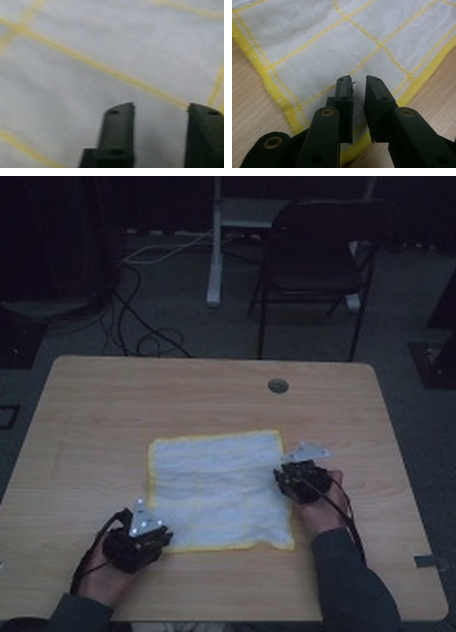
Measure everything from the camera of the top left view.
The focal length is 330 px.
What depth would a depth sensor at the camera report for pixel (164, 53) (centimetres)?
Close to 14.3 centimeters.
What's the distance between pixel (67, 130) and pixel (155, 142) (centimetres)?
About 3.3 centimeters, straight-line.
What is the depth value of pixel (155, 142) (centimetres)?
It's roughly 10.9 centimeters from the lens.
